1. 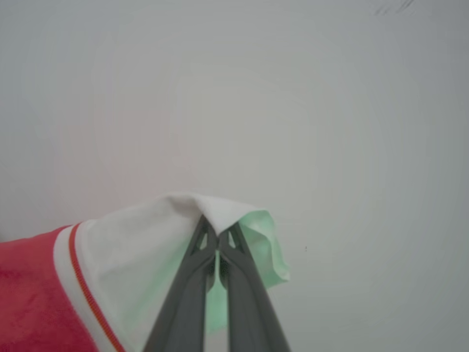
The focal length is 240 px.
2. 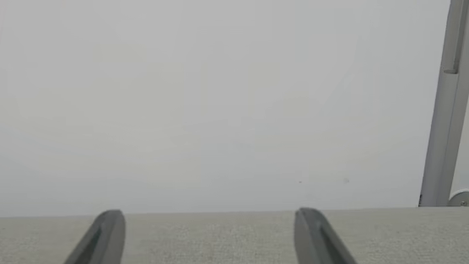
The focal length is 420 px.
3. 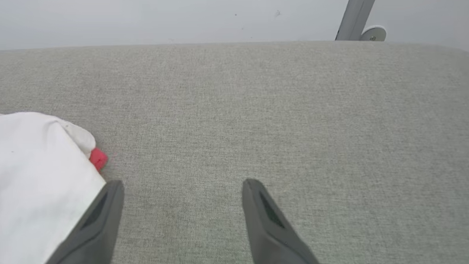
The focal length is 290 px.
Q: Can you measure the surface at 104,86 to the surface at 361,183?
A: That's roughly 23.1 centimeters.
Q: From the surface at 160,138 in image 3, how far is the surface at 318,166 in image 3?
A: approx 12.0 centimeters
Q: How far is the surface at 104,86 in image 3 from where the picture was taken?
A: The surface at 104,86 in image 3 sits about 27.0 centimeters away.
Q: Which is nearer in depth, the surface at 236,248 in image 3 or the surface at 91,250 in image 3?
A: I'd say the surface at 91,250 in image 3.
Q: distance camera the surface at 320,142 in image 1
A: Estimated at 25.0 centimeters.
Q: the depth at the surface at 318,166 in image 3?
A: It's roughly 22.6 centimeters from the lens.
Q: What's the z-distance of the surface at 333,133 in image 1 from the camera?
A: 24.9 centimeters from the camera.
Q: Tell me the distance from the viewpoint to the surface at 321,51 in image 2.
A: Looks like 54.2 centimeters.
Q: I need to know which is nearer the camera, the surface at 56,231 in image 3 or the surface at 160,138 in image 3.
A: Pretty sure it's the surface at 56,231 in image 3.
